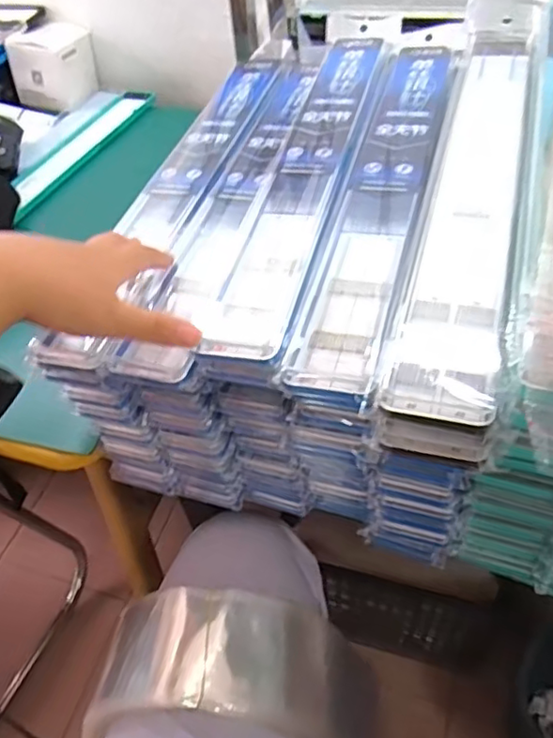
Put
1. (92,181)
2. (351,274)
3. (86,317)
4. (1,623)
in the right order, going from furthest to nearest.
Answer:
1. (1,623)
2. (92,181)
3. (351,274)
4. (86,317)

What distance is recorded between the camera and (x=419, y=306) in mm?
343

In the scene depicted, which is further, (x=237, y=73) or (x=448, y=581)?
(x=448, y=581)

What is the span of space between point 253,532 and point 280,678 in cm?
12.6

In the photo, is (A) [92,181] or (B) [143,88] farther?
(B) [143,88]

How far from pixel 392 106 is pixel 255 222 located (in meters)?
0.186

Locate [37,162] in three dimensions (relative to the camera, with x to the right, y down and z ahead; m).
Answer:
(-0.332, -0.287, 0.829)

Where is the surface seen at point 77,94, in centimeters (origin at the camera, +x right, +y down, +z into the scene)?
(-31.1, -43.1, 93.4)

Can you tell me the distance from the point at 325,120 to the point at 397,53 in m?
0.145

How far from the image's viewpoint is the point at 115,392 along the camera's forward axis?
43.5cm

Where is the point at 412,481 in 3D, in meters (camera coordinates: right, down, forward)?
(0.090, 0.075, 0.395)

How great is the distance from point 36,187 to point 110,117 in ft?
0.604

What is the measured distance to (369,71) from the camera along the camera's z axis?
0.563 meters

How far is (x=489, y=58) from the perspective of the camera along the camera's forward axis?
540mm

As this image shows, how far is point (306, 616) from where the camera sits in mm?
546

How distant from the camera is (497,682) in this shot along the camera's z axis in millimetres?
908

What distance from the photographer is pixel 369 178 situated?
449 millimetres

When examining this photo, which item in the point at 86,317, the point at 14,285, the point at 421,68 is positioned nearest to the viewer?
the point at 14,285

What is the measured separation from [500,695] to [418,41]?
899 millimetres

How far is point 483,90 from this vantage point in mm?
507

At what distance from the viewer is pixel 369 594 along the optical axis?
907mm

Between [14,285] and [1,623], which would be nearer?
[14,285]

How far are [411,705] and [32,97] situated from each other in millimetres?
1145
